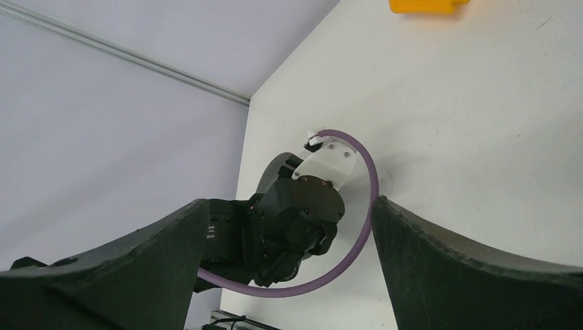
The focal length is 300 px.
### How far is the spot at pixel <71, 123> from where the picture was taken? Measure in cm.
81.9

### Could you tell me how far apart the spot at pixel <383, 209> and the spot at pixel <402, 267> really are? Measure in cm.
2.9

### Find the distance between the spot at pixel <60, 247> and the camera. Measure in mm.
736

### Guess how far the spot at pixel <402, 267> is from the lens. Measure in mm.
108

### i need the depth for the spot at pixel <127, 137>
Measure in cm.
88.0

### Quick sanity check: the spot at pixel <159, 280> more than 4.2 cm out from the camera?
yes

